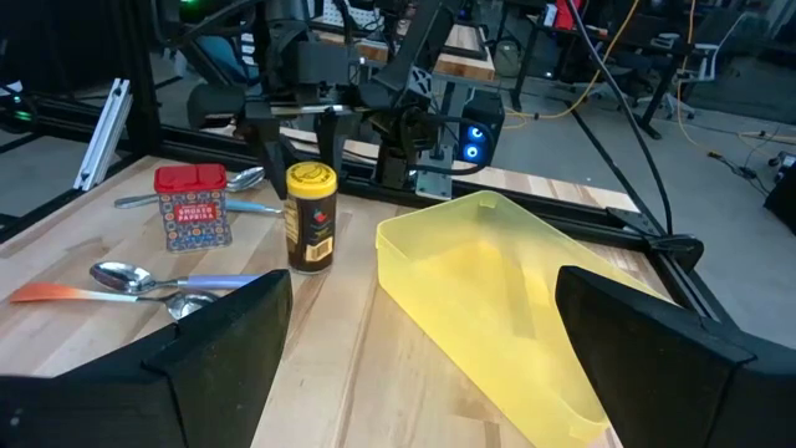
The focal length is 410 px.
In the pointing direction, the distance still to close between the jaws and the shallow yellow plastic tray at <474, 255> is 357 millimetres.
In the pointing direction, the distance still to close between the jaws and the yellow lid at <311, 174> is 274 millimetres.
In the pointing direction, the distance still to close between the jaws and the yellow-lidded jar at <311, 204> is 262 millimetres.
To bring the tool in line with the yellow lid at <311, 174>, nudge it left.
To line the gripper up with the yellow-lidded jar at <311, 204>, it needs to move 90 millimetres left.
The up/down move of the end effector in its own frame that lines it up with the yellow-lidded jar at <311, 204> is 62 millimetres down.
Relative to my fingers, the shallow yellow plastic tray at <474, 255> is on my right.
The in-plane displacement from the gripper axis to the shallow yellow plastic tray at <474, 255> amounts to 84 millimetres right and 159 millimetres down.
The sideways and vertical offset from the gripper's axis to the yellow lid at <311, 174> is 90 millimetres left and 37 millimetres down.
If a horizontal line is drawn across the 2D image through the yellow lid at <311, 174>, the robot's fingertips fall below it.
